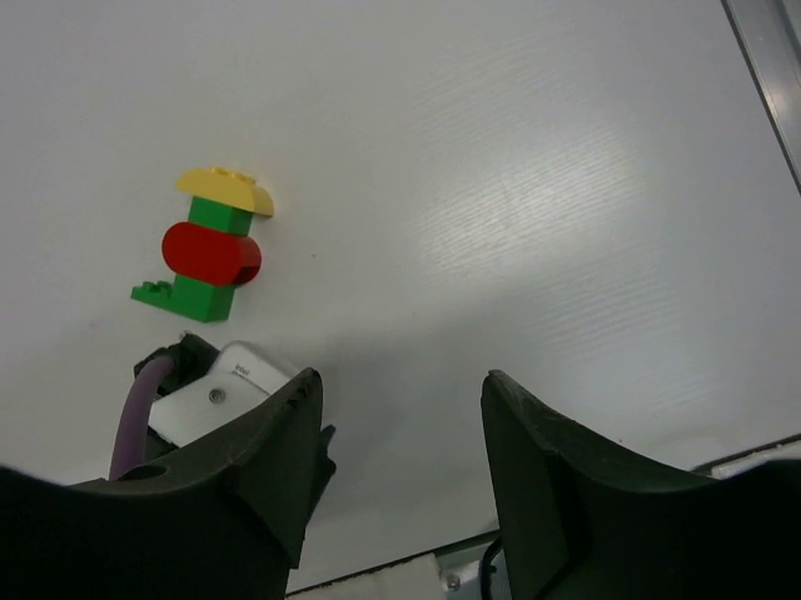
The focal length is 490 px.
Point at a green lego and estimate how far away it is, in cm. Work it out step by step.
Position in the image: (220, 218)
Edge pixels: (191, 208), (248, 226)
Apparent size = √((248 - 191)² + (226 - 208)²) = 60 px
Actual size ≈ 3.9 cm
Depth = focal length · actual size / apparent size = 490 · 3.9 / 60 = 31.9 cm
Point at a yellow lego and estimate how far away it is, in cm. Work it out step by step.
Position in the image: (223, 186)
Edge pixels: (182, 174), (272, 200)
Apparent size = √((272 - 182)² + (200 - 174)²) = 94 px
Actual size ≈ 6.1 cm
Depth = focal length · actual size / apparent size = 490 · 6.1 / 94 = 31.8 cm
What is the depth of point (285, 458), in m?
0.10
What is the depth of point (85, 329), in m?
0.39
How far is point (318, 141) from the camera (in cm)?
34.9
